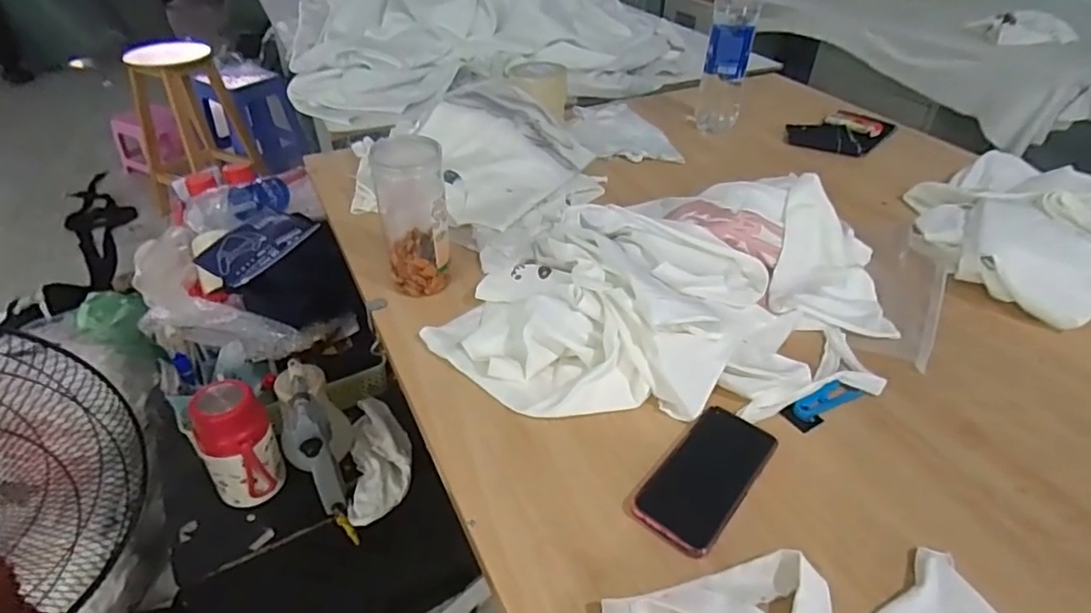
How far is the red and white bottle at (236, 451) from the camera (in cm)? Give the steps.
Endpoints: (208, 384), (266, 501)
True size ≈ 19.7 cm
Size in pixels = √((266 - 208)² + (501 - 384)²) = 131 px
Focal length ≈ 590 px
Distance = focal length · true size / size in pixels = 590 · 19.7 / 131 = 88.7 cm
